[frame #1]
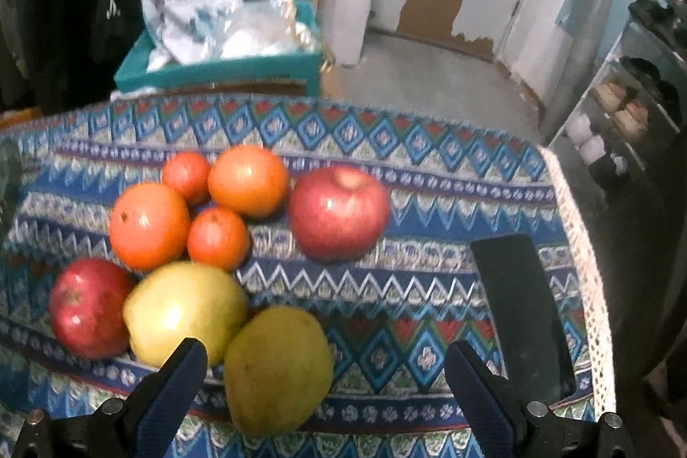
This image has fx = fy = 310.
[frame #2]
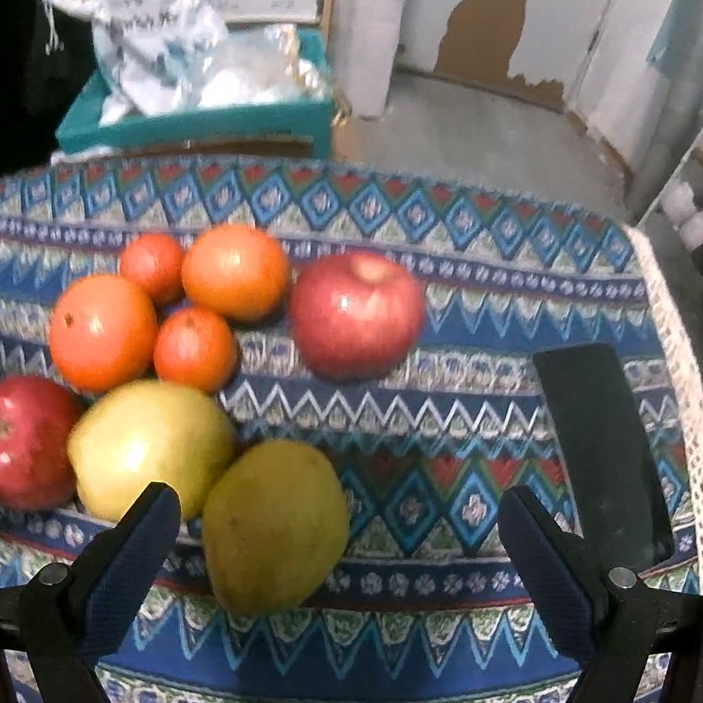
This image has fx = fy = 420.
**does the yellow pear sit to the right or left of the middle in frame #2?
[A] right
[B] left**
B

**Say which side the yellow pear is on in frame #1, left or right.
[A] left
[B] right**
A

